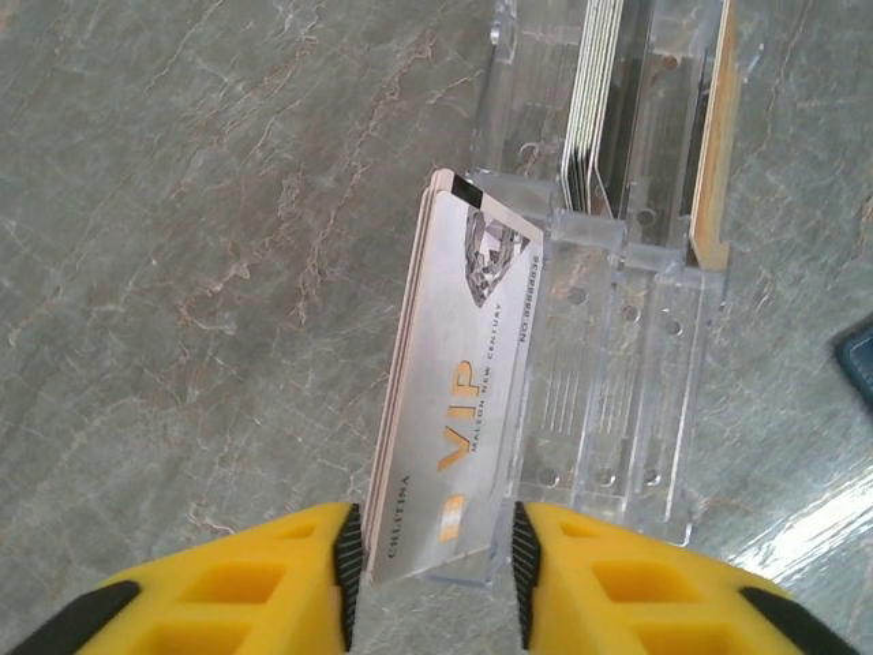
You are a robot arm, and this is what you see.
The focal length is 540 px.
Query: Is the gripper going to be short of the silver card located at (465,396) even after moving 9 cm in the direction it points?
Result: No.
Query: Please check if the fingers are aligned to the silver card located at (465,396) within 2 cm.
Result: Yes.
